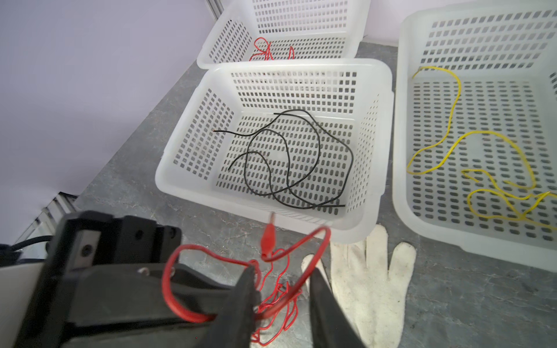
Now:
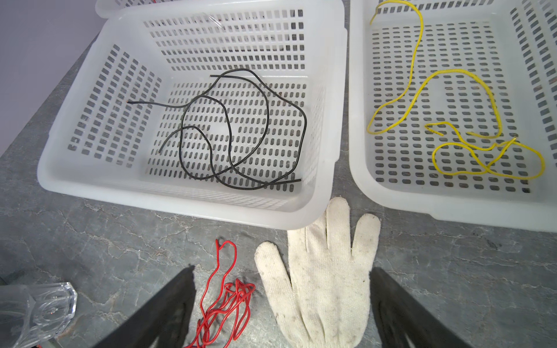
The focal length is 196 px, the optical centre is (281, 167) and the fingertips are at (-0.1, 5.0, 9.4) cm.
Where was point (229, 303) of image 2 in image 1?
[279, 301]
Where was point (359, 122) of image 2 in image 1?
[401, 164]
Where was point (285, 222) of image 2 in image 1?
[330, 239]
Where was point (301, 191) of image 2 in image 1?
[344, 215]
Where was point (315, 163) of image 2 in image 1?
[360, 194]
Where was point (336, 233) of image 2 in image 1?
[374, 256]
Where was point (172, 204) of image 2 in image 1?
[240, 211]
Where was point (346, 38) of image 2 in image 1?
[393, 99]
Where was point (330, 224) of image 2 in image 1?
[369, 247]
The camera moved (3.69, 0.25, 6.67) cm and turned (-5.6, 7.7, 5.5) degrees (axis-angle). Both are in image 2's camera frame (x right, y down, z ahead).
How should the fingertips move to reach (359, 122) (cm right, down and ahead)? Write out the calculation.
Same point in image 1: (401, 164)
Lens distortion: small, but non-square pixels can throw off triangulation
Depth by eye ≈ 17.9 cm
Right of the camera ≈ 7.1 cm
Down from the camera ≈ -3.8 cm
From the fingertips = (right, down, depth) − fingertips = (7.1, -3.8, 17.9) − (-0.1, 5.0, 9.4) = (7.2, -8.8, 8.5) cm
Is that point where the fingertips would close? no
